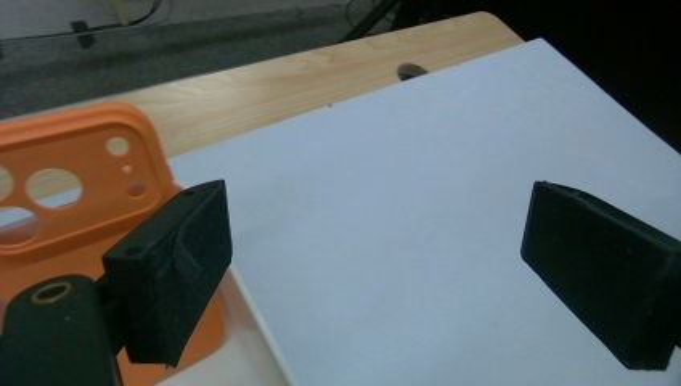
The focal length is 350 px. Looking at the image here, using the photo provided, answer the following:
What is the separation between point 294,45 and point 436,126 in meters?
1.261

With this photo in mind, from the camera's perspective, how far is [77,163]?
0.137 meters

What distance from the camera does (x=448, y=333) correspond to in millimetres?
263

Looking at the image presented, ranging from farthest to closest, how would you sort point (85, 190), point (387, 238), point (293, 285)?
point (387, 238) > point (293, 285) > point (85, 190)

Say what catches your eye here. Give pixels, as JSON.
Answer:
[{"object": "orange phone case", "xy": [73, 193]}]

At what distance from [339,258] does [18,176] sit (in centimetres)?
19.7

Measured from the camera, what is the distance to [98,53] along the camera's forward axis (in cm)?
122.5

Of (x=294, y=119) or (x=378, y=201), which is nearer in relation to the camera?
(x=378, y=201)

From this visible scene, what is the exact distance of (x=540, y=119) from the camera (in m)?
0.429

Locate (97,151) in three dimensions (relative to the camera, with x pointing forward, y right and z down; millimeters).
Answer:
(138, -97, -16)

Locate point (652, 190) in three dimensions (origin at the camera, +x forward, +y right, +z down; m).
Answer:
(0.406, 0.366, -0.003)

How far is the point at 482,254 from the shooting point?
307 millimetres

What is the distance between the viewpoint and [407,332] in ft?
0.842

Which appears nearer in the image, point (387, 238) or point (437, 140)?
point (387, 238)

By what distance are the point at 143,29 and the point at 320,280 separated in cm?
147.9

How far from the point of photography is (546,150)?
401mm

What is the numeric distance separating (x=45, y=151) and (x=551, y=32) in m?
1.139

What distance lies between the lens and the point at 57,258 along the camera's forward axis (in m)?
0.150
